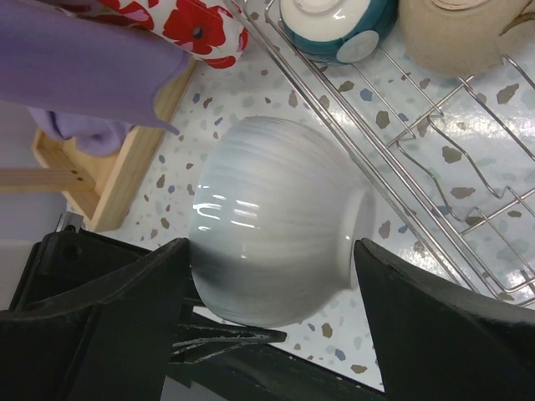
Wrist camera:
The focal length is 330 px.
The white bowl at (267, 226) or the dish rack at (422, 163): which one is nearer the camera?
the white bowl
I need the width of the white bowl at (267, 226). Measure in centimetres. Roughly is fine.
approx. 7 cm
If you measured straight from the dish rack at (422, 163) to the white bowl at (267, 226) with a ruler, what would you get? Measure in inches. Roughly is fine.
approx. 10 in
